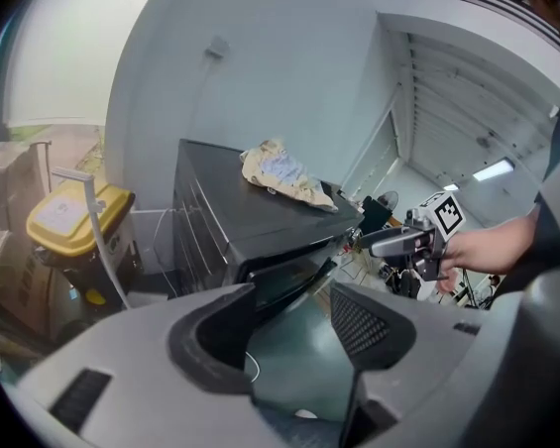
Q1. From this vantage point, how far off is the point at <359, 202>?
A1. 3.932 metres

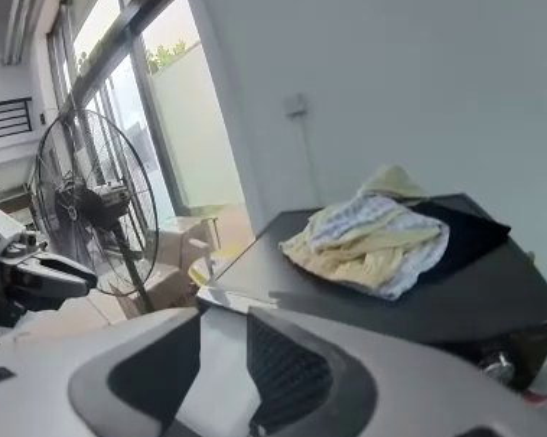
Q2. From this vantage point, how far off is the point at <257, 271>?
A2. 0.459 metres

